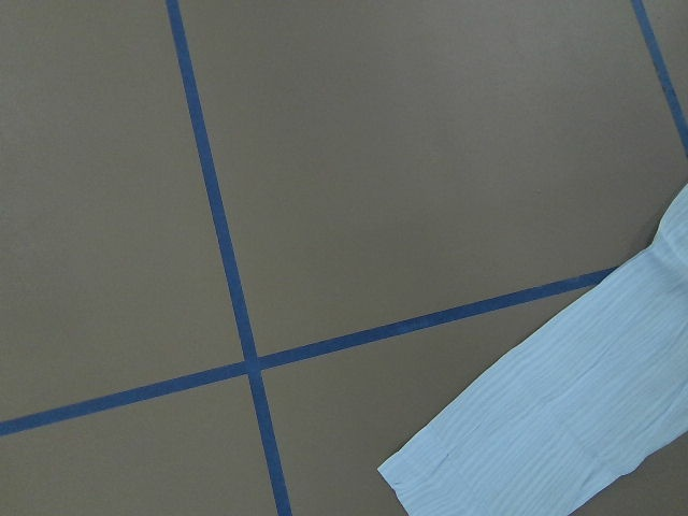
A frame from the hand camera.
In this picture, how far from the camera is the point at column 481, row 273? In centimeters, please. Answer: About 39.9 cm from the camera.
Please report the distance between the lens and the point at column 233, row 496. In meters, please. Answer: 0.364 m or so.
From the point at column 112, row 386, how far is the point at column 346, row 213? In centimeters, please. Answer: Best guess: 22.0 cm.
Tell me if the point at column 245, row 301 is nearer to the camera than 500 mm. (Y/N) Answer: Y
